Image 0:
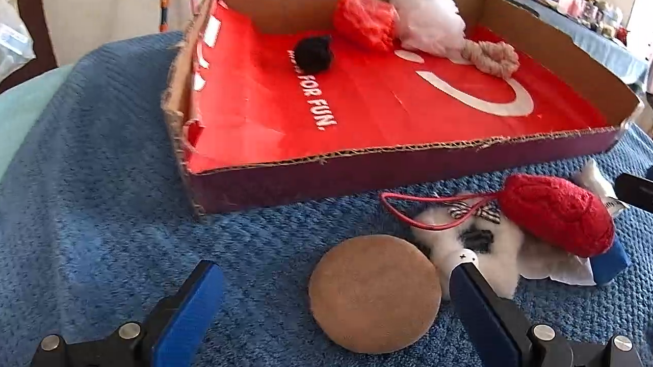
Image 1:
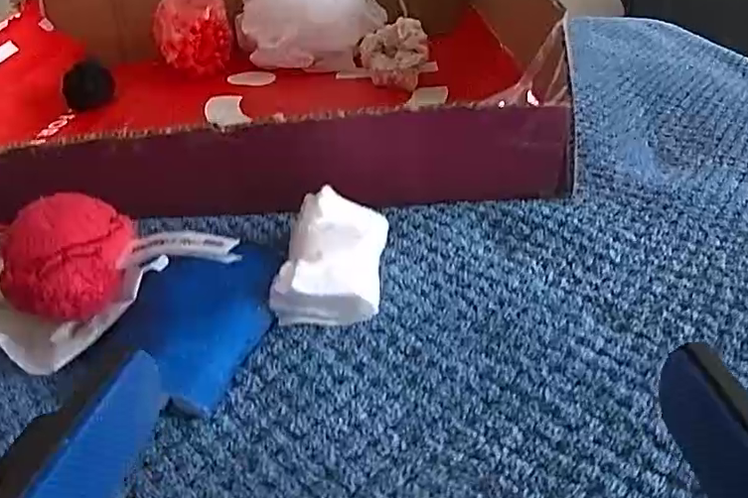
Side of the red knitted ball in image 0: right.
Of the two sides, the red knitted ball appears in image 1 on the left.
